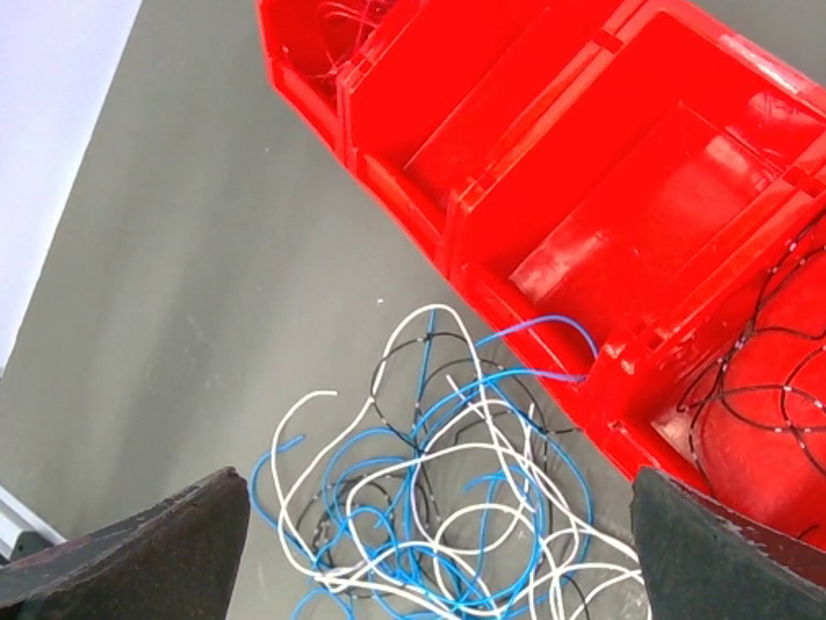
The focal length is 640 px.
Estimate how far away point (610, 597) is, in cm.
34.9
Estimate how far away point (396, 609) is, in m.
0.405
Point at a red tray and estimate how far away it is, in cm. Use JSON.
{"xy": [602, 162], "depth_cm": 36.8}
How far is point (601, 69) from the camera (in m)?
0.311
